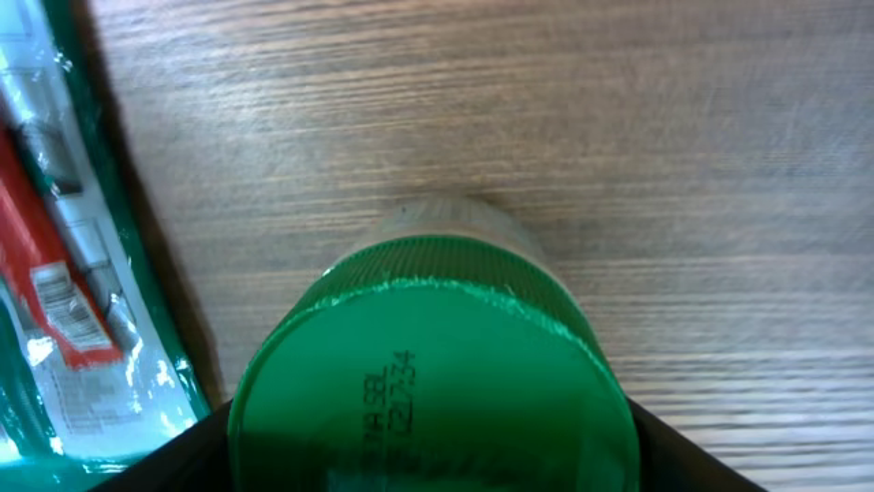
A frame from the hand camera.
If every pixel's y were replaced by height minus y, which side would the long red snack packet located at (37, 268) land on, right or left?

left

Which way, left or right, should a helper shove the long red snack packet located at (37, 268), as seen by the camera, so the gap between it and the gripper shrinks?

right

